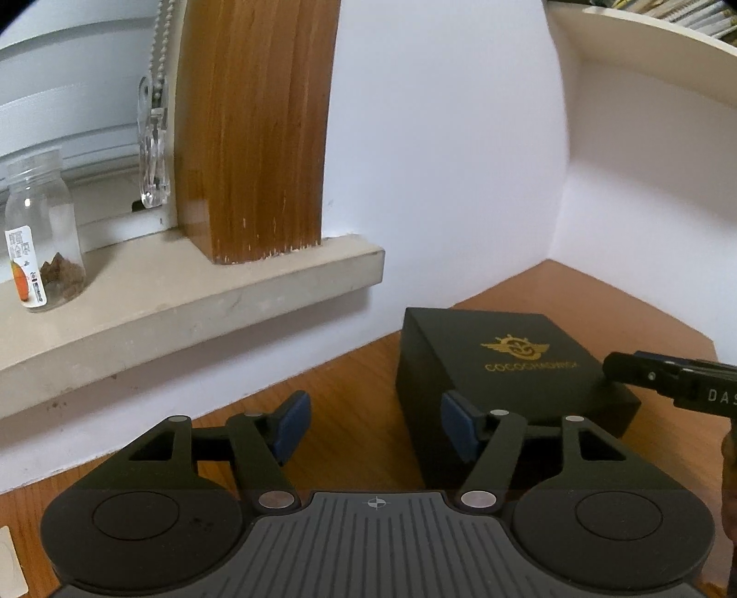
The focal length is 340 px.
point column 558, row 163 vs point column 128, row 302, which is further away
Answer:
point column 558, row 163
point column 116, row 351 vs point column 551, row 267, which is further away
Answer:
point column 551, row 267
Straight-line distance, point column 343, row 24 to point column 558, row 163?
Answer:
approximately 49.9cm
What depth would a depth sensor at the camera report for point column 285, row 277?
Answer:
approximately 19.3cm
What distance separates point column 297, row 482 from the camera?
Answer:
approximately 19.6cm
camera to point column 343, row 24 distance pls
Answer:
approximately 16.8cm
